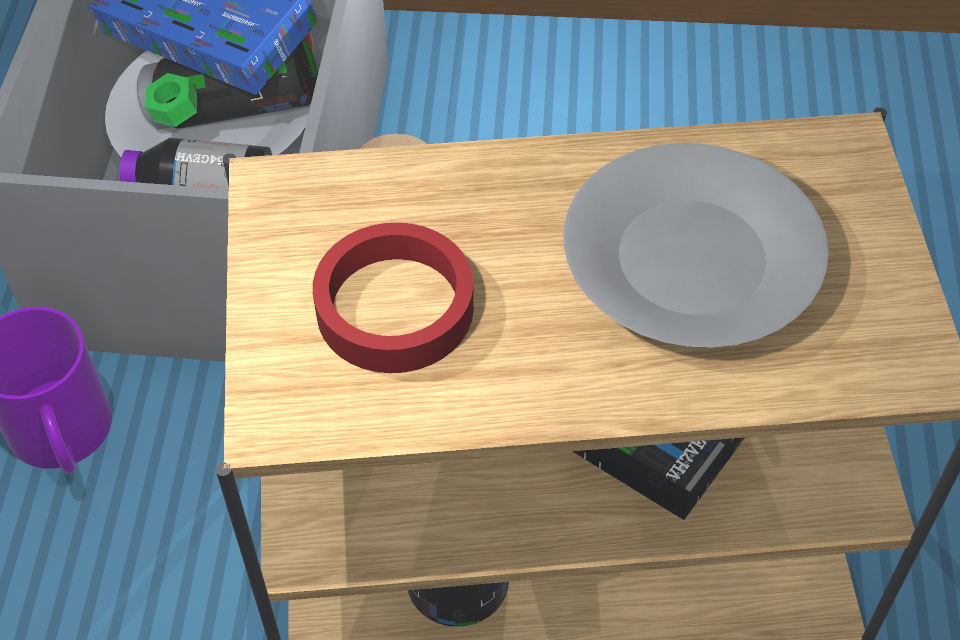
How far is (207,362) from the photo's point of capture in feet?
4.160

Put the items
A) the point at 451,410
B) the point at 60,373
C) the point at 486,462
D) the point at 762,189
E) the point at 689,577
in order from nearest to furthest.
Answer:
1. the point at 451,410
2. the point at 762,189
3. the point at 486,462
4. the point at 689,577
5. the point at 60,373

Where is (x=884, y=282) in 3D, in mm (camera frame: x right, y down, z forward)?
(249, -23, 891)

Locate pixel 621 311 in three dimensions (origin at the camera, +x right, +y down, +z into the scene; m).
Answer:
(0.084, -0.005, 0.860)

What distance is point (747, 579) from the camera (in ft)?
3.701

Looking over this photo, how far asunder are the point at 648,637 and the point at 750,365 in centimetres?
32.6

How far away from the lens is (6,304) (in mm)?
1307

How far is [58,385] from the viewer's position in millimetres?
1128

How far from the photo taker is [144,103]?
127.7 cm

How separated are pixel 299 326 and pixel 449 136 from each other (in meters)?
0.585

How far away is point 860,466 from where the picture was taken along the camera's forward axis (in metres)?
1.001

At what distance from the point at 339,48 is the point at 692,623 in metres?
0.542

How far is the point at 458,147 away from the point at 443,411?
20.7 centimetres

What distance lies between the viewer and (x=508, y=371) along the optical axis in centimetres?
85.5

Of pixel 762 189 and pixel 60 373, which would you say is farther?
pixel 60 373

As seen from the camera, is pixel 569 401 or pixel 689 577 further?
pixel 689 577

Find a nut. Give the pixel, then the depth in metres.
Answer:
[167,92], 1.252 metres

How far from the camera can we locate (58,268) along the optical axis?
1.182 m
